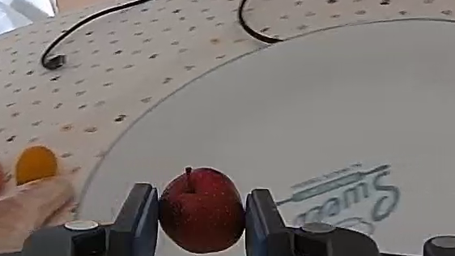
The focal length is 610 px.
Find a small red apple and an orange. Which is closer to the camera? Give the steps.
Small red apple: at (199, 213), depth ≈ 12.3 cm
Orange: at (37, 162), depth ≈ 33.3 cm
Depths: 12.3 < 33.3
Closer to the camera: small red apple
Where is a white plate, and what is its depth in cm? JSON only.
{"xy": [406, 133], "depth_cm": 26.2}
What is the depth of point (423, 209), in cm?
21.9
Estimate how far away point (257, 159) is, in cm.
28.1
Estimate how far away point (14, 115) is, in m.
0.44
